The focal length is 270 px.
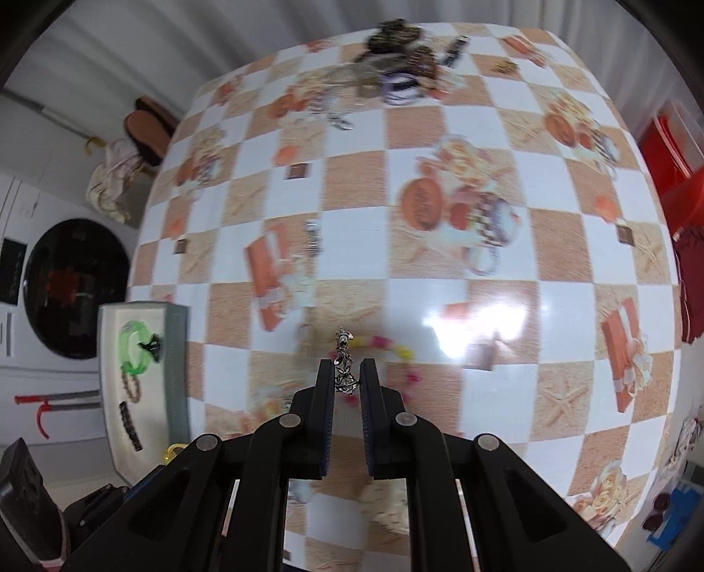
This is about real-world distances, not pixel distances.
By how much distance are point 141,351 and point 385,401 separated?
356 millimetres

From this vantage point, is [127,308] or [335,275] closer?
[335,275]

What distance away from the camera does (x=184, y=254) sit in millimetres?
294

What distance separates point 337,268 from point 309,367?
3.47 inches

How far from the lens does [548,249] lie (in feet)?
0.584

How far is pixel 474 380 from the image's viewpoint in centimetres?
18.5

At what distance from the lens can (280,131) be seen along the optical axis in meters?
0.282

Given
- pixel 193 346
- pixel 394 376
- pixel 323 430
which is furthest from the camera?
pixel 193 346

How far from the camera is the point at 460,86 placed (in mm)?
221

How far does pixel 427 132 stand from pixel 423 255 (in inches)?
5.31

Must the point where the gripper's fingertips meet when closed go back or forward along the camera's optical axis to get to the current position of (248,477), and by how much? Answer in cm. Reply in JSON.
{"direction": "back", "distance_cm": 8.0}

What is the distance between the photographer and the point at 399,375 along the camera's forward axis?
0.203 m

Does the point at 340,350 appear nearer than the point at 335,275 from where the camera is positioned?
Yes

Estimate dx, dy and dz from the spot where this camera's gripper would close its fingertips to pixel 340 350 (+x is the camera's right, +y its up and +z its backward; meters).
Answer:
(-0.003, 0.011, -0.003)

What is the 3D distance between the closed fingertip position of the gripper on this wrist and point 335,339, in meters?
0.094

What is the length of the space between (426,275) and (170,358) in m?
0.269

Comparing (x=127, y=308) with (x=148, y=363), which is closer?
(x=148, y=363)

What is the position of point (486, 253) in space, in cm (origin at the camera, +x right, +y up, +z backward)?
(11.4, 3.7, -19.5)

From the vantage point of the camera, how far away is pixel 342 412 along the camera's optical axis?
0.693ft

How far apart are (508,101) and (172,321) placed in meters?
0.452

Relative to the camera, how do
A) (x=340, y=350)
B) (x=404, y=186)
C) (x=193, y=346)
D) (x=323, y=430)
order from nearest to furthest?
(x=323, y=430) → (x=340, y=350) → (x=404, y=186) → (x=193, y=346)

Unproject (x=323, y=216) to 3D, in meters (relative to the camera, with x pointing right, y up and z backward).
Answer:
(-0.020, 0.077, -0.243)

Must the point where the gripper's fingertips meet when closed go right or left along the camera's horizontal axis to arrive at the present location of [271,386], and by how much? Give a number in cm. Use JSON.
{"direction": "left", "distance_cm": 6.9}

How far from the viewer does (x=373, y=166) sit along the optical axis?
0.236m

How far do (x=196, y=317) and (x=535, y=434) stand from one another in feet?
1.158

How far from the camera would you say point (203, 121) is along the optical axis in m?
0.344

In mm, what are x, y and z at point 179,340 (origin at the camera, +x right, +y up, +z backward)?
(-185, -45, -261)
